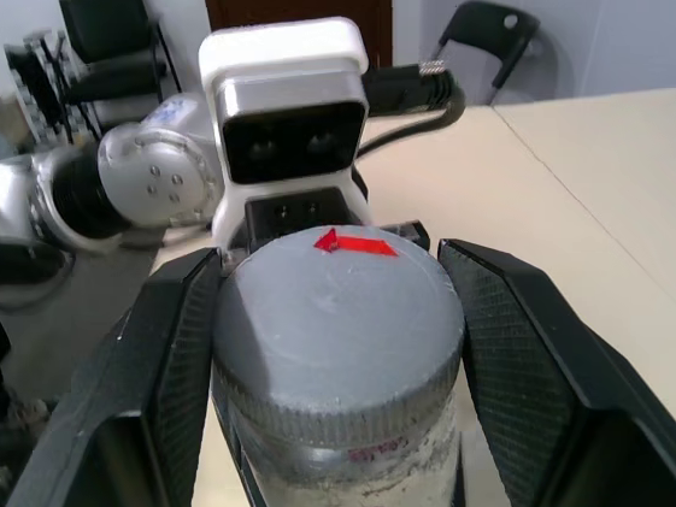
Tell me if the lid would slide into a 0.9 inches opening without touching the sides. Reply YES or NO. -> NO
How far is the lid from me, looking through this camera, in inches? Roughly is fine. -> Close to 3 inches.
